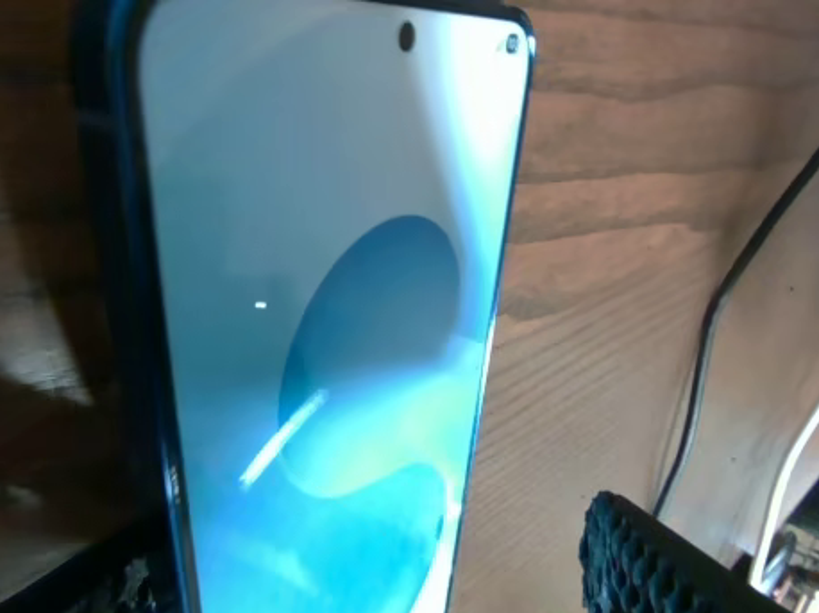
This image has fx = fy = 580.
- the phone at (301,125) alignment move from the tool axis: 10 mm to the left, 63 mm up
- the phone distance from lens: 68 mm
